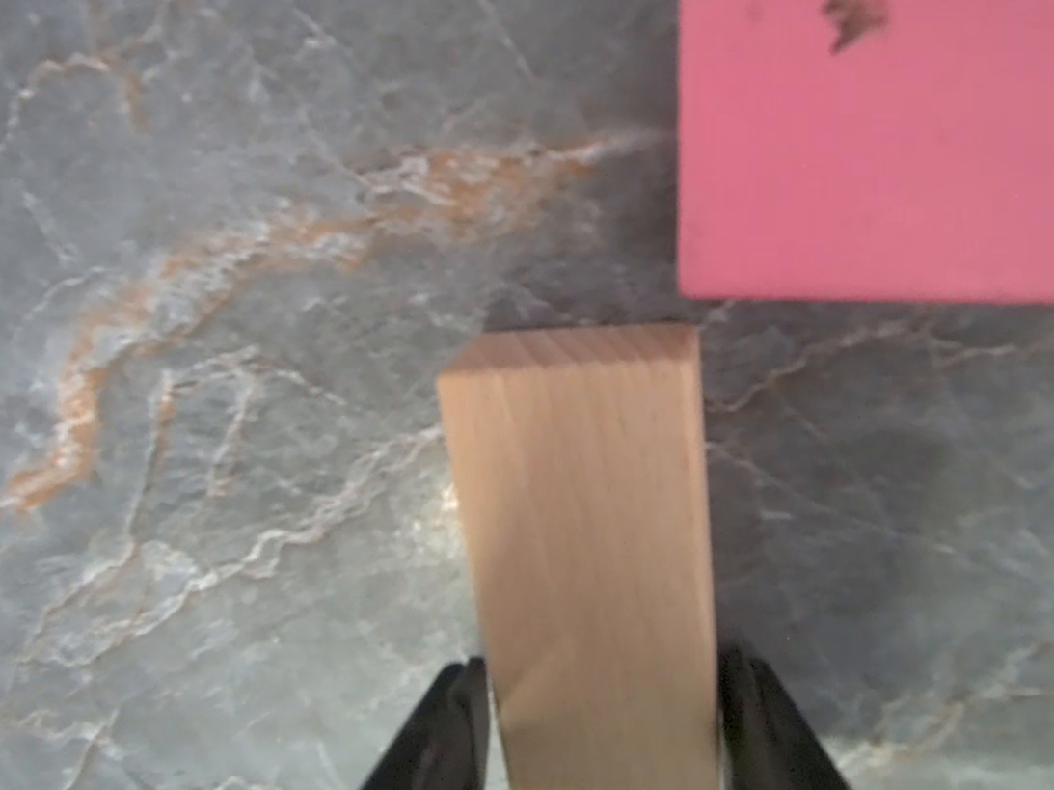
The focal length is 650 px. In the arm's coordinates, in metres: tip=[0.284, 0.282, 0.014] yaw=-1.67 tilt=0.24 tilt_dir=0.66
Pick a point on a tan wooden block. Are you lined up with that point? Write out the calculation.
Tan wooden block: pixel (583, 696)
Going straight down, the gripper lands at: (599, 710)
Gap right in the image ≈ 0.000 m
Gap up in the image ≈ 0.012 m
Image right, in the arm's axes = (cos(yaw), sin(yaw)) = (cos(-1.67), sin(-1.67)) = (-0.099, -0.995)
Image up, in the arm's axes = (-sin(yaw), cos(yaw)) = (0.995, -0.099)
Move = gap right · image right + gap up · image up = 0.000 · (-0.099, -0.995) + 0.012 · (0.995, -0.099) = (0.012, -0.001) m
Goal = tip + move = (0.284, 0.282) + (0.012, -0.001) = (0.296, 0.281) m
Length of the move = √(0.012² + (-0.001)²) = 0.012 m
Lined up (within 0.02 m)? 0.012 < 0.02, so yes
